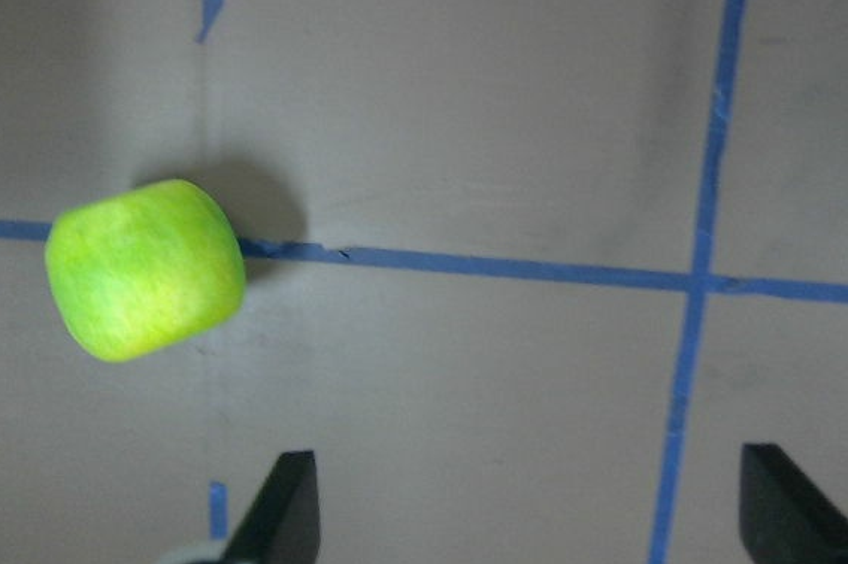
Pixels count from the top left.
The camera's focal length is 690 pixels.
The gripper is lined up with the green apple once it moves 15.0 cm left and 2.1 cm up.
